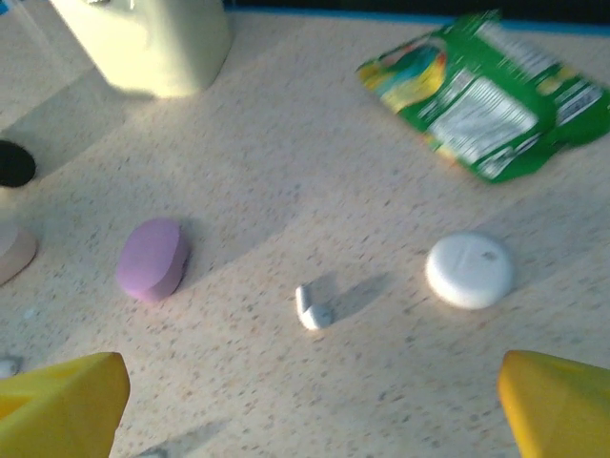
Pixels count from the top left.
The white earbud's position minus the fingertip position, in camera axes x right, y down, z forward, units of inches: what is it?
0.1, 0.5, 5.3
